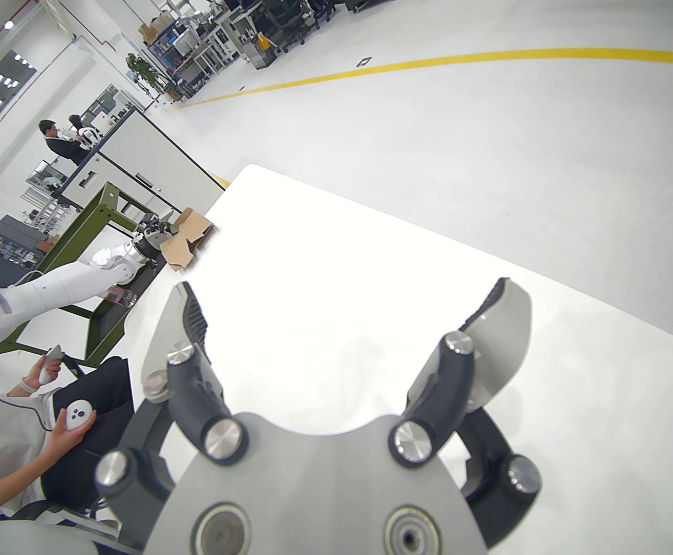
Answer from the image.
Is the carton near (187, 240) less than 0.4 m out from the lens? Answer yes or no.
No.

Is the spot at (429, 524) less than 0.02 m out from the lens? Answer yes or no.
No.

Is the spot at (179, 61) less than 2 m out from the lens? Answer yes or no.
No.

Is the spot at (403, 388) less than 0.1 m out from the lens? Answer yes or no.
No.

Is the spot at (408, 154) less than 0.7 m out from the lens? Answer yes or no.
No.

Is the spot at (517, 394) less than 0.1 m out from the lens? Answer yes or no.
No.

